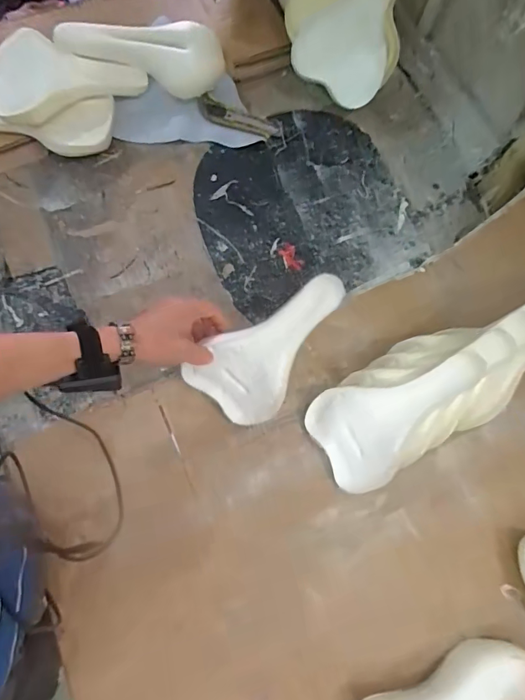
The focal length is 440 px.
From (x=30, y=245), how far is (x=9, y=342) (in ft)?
1.17

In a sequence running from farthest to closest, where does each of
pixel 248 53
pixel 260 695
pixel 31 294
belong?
pixel 248 53, pixel 31 294, pixel 260 695

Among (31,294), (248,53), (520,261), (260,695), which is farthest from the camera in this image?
(248,53)

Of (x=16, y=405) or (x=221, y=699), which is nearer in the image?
(x=221, y=699)

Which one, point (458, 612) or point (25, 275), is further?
point (25, 275)

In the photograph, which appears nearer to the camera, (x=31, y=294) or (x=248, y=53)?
(x=31, y=294)

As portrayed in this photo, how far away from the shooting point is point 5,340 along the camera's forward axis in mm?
421

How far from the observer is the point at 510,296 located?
25.28 inches

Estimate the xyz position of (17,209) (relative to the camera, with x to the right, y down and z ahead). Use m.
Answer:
(-0.405, -0.233, 0.724)

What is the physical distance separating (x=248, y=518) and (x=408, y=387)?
28.4 cm

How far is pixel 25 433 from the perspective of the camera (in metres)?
0.63

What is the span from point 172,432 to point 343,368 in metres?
0.28

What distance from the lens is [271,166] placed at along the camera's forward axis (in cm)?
76.4

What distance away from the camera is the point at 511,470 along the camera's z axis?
2.014ft

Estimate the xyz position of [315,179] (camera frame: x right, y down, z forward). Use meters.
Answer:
(0.092, -0.298, 0.763)

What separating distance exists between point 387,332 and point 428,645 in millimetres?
436

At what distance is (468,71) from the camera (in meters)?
0.74

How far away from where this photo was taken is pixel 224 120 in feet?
2.49

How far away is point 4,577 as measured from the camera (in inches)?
16.47

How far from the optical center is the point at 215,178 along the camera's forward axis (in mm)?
742

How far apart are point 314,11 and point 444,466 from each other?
76.4cm

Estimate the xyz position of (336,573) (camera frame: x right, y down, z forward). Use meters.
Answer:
(0.101, 0.304, 0.594)

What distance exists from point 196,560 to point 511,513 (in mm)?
444
